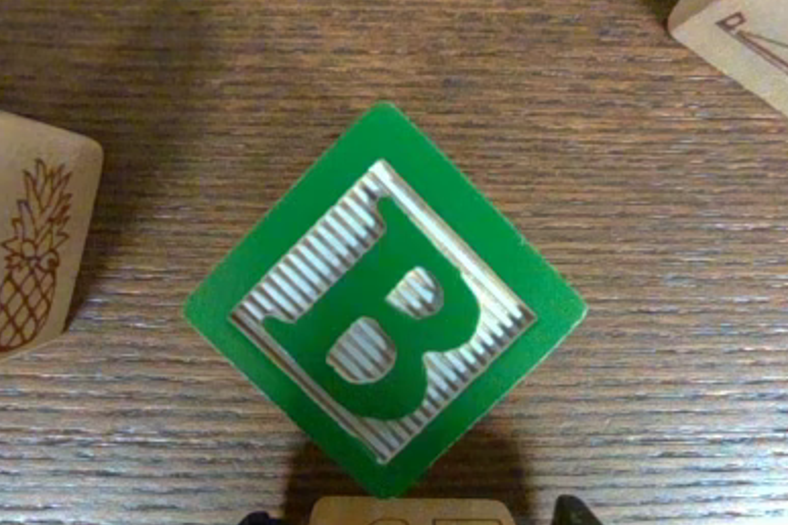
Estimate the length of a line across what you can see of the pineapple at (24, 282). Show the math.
Actual size ≈ 2.4 cm
Endpoints: (9, 351), (51, 169)
Size in the image = sqrt((51 - 9)^2 + (351 - 169)^2) = 187 px
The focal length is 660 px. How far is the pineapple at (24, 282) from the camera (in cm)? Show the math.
Depth = focal length * actual size / size in the image = 660 * 2.4 / 187 = 8.5 cm
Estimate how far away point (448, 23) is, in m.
0.093
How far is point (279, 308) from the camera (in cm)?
6.7
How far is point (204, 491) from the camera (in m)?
0.102
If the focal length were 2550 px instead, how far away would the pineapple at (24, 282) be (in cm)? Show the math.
Depth = focal length * actual size / size in the image = 2550 * 2.4 / 187 = 32.7 cm
